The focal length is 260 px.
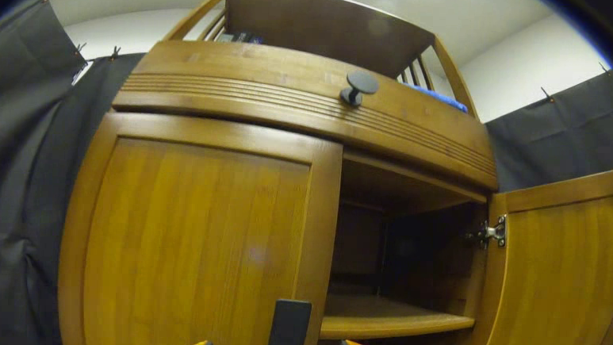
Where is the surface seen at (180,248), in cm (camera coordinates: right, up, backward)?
(-11.4, -7.5, -19.8)

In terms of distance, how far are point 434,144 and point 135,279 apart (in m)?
0.40

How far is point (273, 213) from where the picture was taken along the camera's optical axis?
23.5 cm

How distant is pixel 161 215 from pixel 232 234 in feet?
0.23

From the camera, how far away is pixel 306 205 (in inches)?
9.71

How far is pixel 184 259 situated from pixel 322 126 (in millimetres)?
211

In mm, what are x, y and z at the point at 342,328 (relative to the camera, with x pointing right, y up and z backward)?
(47, -196, -234)

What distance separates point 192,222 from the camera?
0.21 metres

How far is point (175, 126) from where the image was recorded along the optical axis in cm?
23.8

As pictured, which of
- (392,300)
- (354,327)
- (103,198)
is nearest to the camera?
(103,198)

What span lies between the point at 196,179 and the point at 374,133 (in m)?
0.21

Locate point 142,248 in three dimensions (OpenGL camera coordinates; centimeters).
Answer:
(-15.0, -7.3, -18.7)

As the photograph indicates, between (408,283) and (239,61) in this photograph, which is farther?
(408,283)

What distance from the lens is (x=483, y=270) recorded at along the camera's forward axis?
0.31 metres

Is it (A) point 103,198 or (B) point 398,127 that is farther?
(B) point 398,127

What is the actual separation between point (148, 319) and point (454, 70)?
2.520 ft

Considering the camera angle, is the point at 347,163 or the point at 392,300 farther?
the point at 392,300

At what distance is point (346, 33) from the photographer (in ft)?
2.21

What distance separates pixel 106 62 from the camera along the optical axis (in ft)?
2.80

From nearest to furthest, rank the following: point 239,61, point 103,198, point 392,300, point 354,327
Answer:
point 103,198 → point 354,327 → point 239,61 → point 392,300

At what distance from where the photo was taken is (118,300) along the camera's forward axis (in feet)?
0.52

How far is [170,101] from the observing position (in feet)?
0.81

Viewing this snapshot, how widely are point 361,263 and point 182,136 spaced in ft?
1.74
